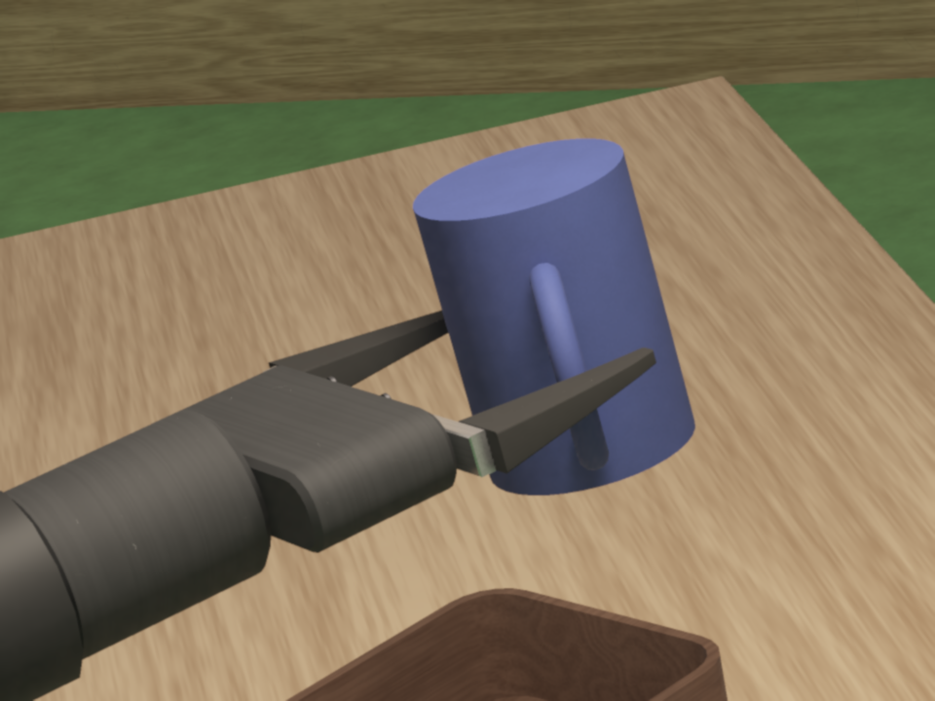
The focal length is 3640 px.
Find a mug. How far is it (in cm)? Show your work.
Pixel: (556, 304)
Endpoints: (510, 151), (605, 484)
Apparent size = √((605 - 510)² + (484 - 151)²) = 346 px
True size ≈ 11.6 cm
Distance from the camera = focal length · true size / apparent size = 3640 · 11.6 / 346 = 122.0 cm
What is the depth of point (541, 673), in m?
1.57
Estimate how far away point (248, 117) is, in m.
4.61
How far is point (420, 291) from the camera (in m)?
2.10
